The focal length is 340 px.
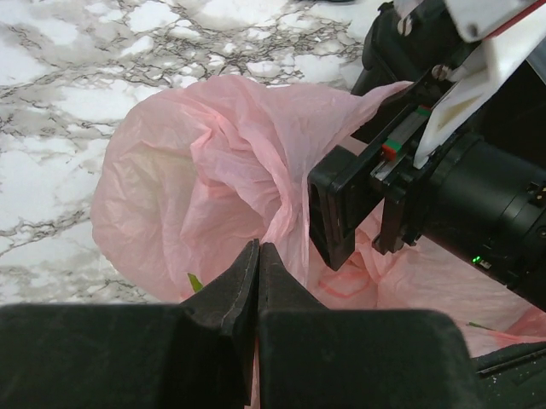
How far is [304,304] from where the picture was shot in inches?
3.15

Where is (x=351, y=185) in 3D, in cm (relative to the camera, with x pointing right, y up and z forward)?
(3.2, 1.0, 13.9)

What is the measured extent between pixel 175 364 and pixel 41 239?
0.36 meters

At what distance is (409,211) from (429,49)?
0.17 metres

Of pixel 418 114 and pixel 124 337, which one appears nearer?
pixel 124 337

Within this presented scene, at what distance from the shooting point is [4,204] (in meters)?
0.32

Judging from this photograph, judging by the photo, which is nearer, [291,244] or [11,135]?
[291,244]

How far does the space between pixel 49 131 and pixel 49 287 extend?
16.0cm

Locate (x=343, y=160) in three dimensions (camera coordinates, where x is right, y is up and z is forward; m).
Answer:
(0.029, 0.020, 0.141)

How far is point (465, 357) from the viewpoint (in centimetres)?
3.1

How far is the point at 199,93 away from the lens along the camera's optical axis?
243 millimetres

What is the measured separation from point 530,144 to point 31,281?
433mm

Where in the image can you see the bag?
[196,170]

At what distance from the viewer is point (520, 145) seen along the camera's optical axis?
0.24m

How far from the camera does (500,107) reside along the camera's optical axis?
0.774ft

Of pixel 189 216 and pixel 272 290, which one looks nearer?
pixel 272 290

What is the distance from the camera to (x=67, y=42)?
37.0cm

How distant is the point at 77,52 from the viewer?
0.37 meters
